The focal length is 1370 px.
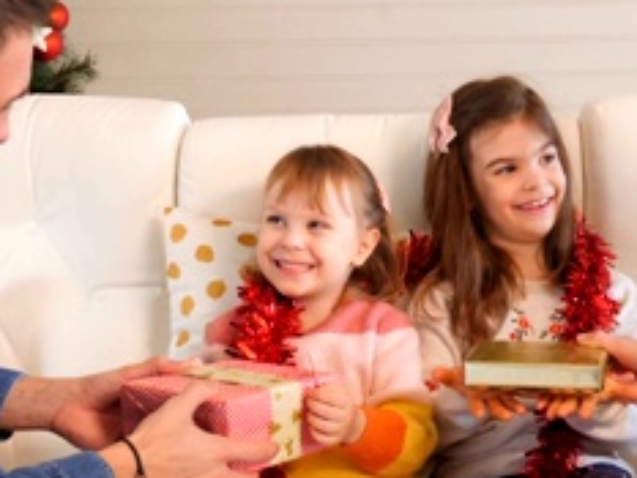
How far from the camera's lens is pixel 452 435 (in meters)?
2.12

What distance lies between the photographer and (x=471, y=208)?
7.37 feet

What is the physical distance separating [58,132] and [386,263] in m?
0.65

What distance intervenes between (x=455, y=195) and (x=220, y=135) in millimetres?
453

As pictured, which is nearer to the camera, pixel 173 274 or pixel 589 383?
pixel 589 383

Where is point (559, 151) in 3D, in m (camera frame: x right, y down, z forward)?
(0.40, -0.14, 2.23)

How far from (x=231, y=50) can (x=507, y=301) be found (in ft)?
8.42

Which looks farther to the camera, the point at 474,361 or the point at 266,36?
the point at 266,36

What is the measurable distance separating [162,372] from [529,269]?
686 mm

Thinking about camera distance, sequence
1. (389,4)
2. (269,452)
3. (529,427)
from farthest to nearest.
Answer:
1. (389,4)
2. (529,427)
3. (269,452)

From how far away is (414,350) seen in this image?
2115mm

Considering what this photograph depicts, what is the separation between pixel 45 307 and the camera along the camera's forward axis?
7.91 feet

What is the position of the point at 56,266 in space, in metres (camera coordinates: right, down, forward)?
(-0.45, 0.05, 2.44)

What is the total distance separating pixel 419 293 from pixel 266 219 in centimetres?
27

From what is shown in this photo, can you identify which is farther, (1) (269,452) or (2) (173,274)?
(2) (173,274)

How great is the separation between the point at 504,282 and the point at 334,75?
8.05 feet

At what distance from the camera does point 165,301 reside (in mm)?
2394

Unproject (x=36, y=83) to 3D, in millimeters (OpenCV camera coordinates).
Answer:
(-820, -456, 4146)

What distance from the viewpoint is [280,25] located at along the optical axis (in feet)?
14.9

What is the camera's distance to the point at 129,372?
1.87 m

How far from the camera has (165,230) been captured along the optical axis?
2.32m

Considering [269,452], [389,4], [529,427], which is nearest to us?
[269,452]

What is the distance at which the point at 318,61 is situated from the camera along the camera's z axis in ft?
14.9
